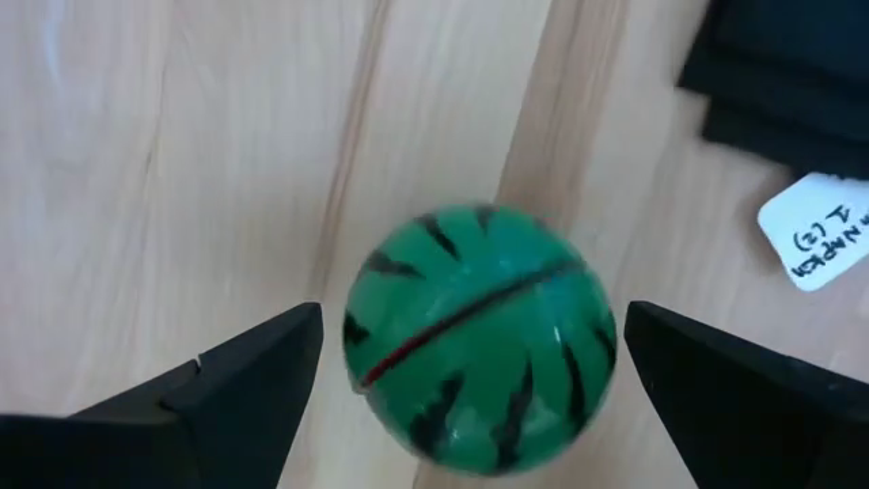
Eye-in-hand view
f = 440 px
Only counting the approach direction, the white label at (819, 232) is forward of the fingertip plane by 3.9 cm.
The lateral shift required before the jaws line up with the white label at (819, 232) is 11.4 cm to the right.
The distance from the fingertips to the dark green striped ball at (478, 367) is 3.0 cm.
